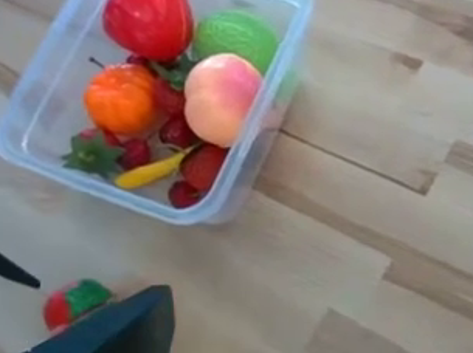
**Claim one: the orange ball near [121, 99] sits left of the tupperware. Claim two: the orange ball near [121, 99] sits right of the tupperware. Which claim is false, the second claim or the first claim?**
the first claim

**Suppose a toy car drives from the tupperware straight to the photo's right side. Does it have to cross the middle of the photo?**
yes

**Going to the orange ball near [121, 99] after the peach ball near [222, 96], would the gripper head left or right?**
left

